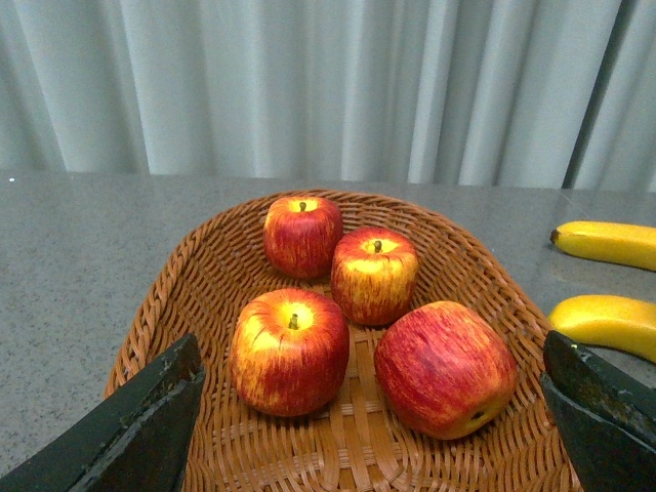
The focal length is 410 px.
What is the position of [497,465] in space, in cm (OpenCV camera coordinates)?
(8.8, 11.0, 20.9)

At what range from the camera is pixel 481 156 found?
2.015 feet

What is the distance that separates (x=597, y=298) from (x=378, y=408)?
0.208 m

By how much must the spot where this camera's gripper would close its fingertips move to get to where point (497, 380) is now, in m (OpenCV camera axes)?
(0.073, 0.041, 0.095)

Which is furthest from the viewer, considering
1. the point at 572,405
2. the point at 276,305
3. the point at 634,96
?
the point at 634,96

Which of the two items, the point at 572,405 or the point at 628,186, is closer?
the point at 572,405

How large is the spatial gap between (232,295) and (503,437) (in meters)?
0.220

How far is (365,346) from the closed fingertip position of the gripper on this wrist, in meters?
0.206

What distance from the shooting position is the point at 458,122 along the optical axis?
0.614 m

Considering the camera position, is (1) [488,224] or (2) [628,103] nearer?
(1) [488,224]

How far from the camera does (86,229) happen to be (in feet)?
1.549

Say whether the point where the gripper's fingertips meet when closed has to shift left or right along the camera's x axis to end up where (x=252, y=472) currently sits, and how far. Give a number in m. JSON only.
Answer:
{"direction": "left", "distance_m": 0.048}

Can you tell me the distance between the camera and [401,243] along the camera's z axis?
0.315 meters

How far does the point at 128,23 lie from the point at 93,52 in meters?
0.096

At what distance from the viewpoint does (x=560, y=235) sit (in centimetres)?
44.3

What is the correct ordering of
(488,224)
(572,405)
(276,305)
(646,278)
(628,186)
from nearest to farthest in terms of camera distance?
(572,405) < (276,305) < (646,278) < (488,224) < (628,186)

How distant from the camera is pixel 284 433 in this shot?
235 millimetres

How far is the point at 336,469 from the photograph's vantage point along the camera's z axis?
21.7cm

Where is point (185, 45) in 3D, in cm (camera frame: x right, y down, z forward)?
(-19.8, -28.7, 56.4)

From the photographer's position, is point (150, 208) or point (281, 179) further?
point (281, 179)

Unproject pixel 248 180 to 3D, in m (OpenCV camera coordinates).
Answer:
(-0.121, -0.108, 0.624)

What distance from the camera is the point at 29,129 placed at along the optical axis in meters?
0.645

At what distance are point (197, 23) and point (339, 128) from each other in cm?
24.4

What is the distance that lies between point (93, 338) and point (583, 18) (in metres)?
0.658

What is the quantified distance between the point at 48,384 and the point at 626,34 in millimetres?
731

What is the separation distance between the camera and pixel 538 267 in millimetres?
428

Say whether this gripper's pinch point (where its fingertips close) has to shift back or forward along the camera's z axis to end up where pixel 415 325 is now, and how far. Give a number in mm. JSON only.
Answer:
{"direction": "forward", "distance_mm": 115}
